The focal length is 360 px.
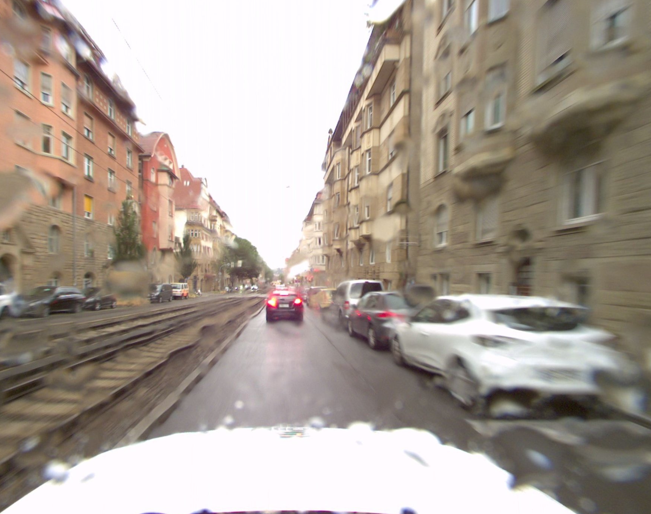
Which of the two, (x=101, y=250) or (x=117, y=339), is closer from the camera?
(x=117, y=339)

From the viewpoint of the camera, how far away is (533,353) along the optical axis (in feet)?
14.8

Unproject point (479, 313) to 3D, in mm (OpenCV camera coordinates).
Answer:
(1946, 741, 4990)

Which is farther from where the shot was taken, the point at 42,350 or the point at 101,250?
the point at 101,250

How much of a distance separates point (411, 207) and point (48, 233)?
24437 millimetres

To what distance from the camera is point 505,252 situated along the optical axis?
1199 centimetres

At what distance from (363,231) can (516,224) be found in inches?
649

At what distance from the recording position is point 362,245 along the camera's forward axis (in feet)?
104

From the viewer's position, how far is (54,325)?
41.6ft

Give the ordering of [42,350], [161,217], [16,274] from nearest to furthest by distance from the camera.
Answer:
[42,350] → [16,274] → [161,217]

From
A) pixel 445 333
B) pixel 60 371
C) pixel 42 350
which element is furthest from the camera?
pixel 42 350

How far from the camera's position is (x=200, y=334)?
38.9 ft

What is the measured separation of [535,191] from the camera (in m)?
11.0

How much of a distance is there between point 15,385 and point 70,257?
82.3 feet

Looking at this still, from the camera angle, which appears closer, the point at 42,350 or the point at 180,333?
the point at 42,350

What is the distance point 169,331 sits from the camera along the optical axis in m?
11.4

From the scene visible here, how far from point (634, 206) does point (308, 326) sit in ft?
31.2

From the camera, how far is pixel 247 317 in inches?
703

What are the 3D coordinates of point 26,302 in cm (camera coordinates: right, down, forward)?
(-1389, 202, 1488)

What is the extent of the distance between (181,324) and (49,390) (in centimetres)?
961

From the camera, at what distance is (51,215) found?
23145mm

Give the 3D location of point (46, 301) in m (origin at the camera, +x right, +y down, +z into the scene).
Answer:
(-13.45, 2.09, 15.61)

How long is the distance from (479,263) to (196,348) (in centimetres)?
997
